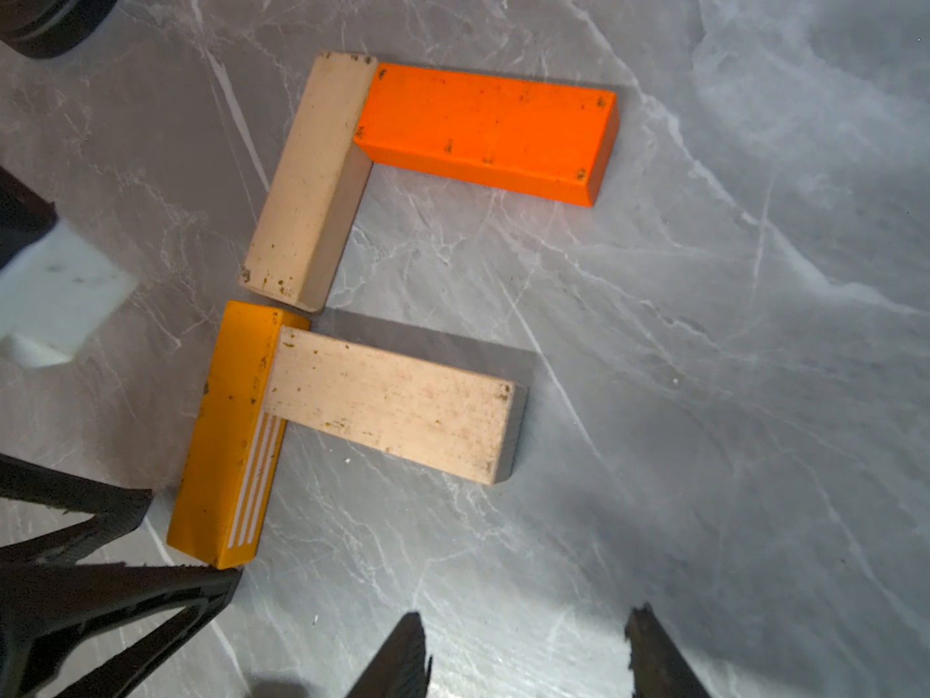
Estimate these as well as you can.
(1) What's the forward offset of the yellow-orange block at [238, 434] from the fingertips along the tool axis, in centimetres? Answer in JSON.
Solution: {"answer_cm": 6.9}
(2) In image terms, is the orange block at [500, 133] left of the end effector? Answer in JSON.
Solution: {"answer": true}
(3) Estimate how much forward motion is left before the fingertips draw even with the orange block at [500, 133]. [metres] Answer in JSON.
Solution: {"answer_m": 0.097}
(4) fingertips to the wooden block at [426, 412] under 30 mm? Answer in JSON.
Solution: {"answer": false}
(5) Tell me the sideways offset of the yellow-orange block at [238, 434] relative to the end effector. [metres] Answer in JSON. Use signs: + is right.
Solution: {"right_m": -0.104}
